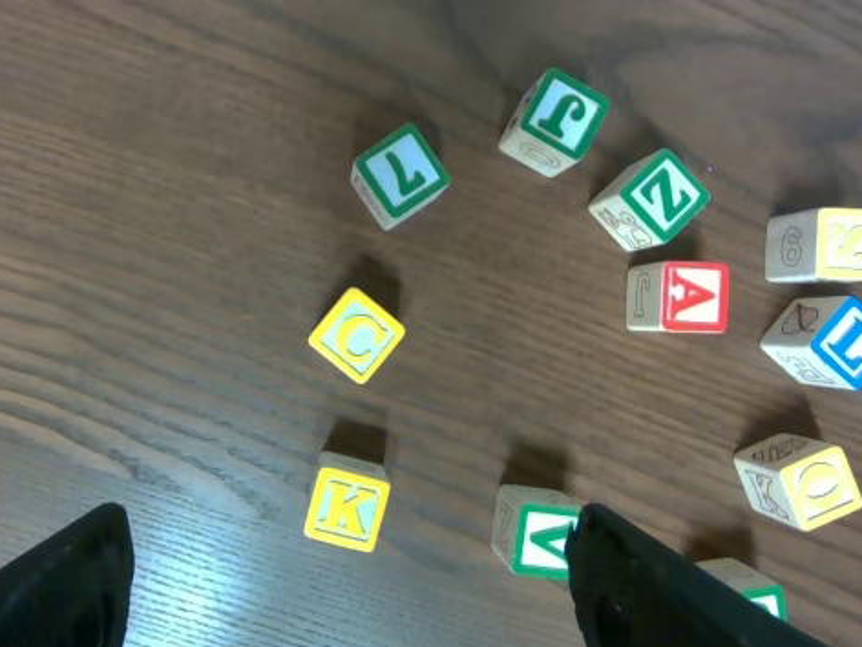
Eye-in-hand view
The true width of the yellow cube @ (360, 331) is 2.8 cm.
